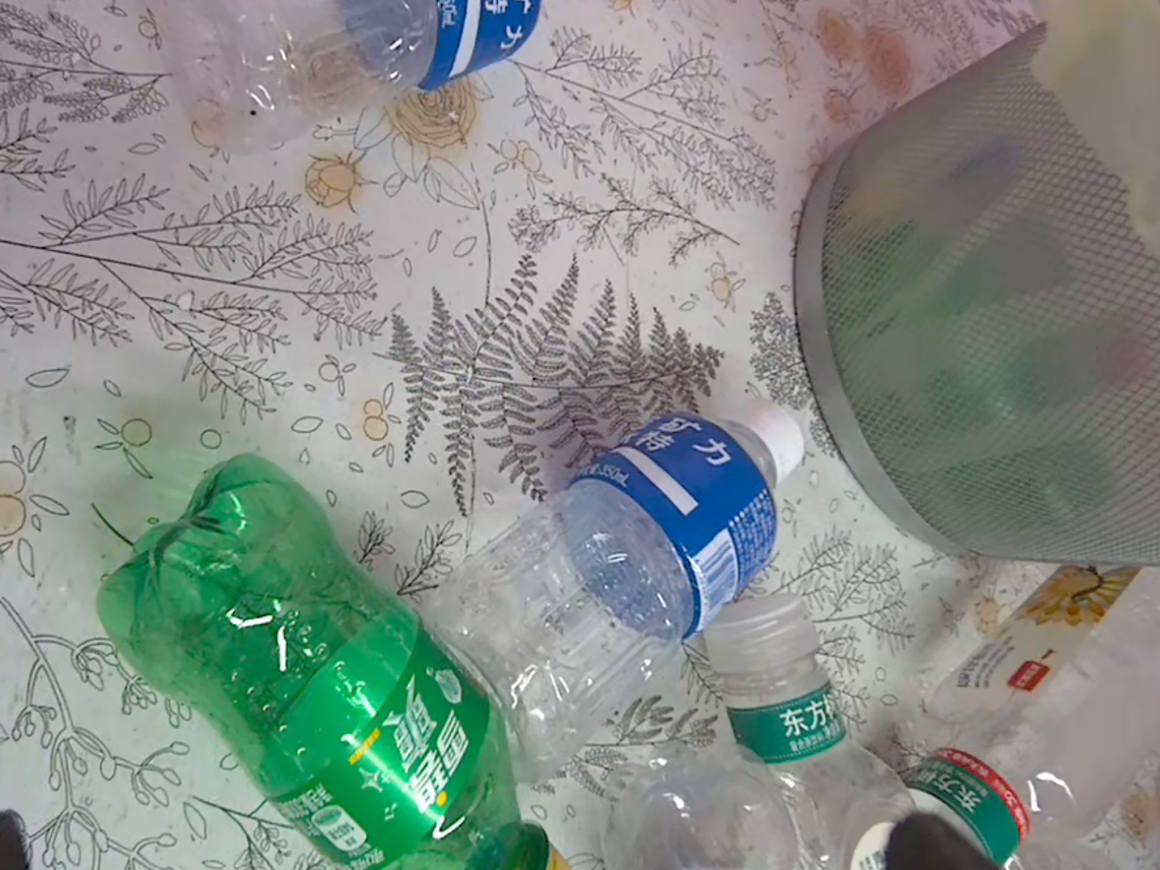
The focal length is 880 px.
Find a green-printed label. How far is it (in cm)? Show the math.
Position in the image: (785, 731)
Opposite edges: (737, 740), (838, 717)
Apparent span = √((838 − 737)² + (740 − 717)²) = 104 px
True span ≈ 3.7 cm
Depth = focal length × true span ÷ apparent span = 880 × 3.7 ÷ 104 = 31.3 cm
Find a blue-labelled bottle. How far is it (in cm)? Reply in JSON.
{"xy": [332, 7], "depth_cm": 25.8}
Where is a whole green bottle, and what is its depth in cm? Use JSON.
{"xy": [245, 618], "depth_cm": 22.2}
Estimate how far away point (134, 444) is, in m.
0.270
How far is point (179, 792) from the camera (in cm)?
25.9
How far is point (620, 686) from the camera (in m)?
0.286
